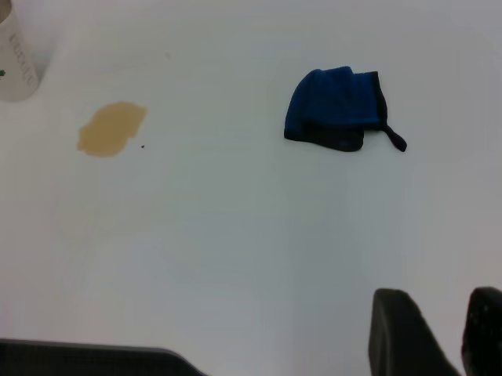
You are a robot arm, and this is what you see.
Q: Tell me how far into the scene the blue rag sits, measured from the camera.
A: approx. 0.613 meters
Q: The brown stain seen at (115,123) and the blue rag seen at (337,103): distance?
A: approx. 0.290 meters
Q: How long is the brown stain seen at (115,123) please?
A: approx. 0.096 meters
